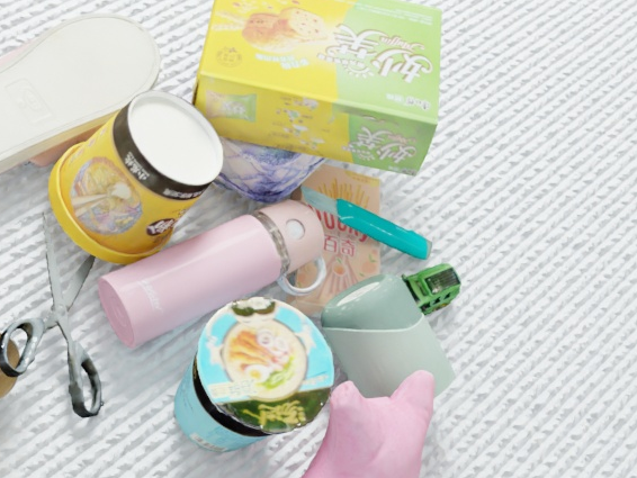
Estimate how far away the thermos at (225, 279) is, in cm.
88.9
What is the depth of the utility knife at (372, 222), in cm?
96.4
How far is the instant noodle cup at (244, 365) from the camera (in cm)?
83.1
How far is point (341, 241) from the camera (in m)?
0.966
